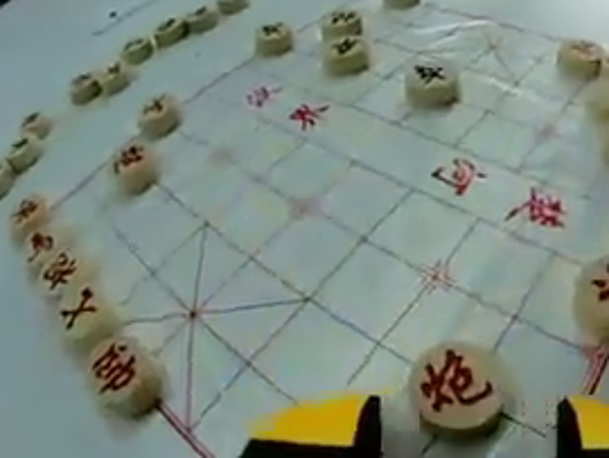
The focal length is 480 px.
Measure how much further back pixel (362, 37) is relative to pixel (75, 298).
[1] 6.2 centimetres
[2] 10.5 centimetres
Answer: 2
Measure how much further back pixel (269, 190) is relative to pixel (131, 321).
[1] 4.8 centimetres
[2] 2.9 centimetres
Answer: 2
What's the camera's distance to pixel (427, 357)?
[1] 24.2 centimetres
[2] 47.0 centimetres
[3] 12.4 centimetres
[4] 91.4 centimetres
Answer: 3
What distance is pixel (204, 452) from the camera at?
[1] 13.4 centimetres
[2] 23.9 centimetres
[3] 42.3 centimetres
[4] 7.6 centimetres
Answer: 1
What is the depth value of pixel (359, 375)?
[1] 65.2 centimetres
[2] 30.1 centimetres
[3] 141.3 centimetres
[4] 13.9 centimetres
Answer: 4
